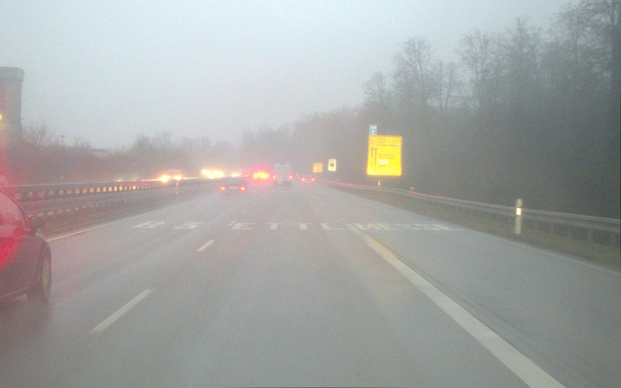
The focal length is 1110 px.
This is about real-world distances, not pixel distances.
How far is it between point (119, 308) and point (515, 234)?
63.1 feet

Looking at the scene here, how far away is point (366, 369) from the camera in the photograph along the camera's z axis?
28.6ft

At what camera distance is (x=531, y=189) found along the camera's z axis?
2977cm

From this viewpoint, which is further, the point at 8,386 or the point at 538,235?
the point at 538,235

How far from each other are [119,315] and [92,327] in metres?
0.80

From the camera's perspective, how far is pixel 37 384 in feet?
26.2

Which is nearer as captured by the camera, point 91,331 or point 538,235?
point 91,331

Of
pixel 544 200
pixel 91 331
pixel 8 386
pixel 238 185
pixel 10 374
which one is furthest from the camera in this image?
pixel 238 185

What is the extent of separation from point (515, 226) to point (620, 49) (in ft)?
115

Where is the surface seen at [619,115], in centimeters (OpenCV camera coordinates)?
(1730, -411, 6163)

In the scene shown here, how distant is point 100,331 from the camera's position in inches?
430

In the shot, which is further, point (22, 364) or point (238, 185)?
point (238, 185)

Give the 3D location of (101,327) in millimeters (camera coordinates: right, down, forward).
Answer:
(-2056, 1349, 10993)

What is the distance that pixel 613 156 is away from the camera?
6178cm

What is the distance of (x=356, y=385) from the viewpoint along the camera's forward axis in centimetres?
800

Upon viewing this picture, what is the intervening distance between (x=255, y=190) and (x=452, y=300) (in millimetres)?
55571

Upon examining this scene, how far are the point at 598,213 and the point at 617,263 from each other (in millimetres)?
20243

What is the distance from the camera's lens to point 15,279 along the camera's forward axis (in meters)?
11.3

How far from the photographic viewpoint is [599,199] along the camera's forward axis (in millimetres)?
39706

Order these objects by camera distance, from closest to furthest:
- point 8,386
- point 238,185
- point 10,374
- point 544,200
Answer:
point 8,386 → point 10,374 → point 544,200 → point 238,185

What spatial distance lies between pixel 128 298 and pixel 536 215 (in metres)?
18.2

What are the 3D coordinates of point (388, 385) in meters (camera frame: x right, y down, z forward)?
(0.57, 1.39, 7.94)

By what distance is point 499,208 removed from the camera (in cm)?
2990
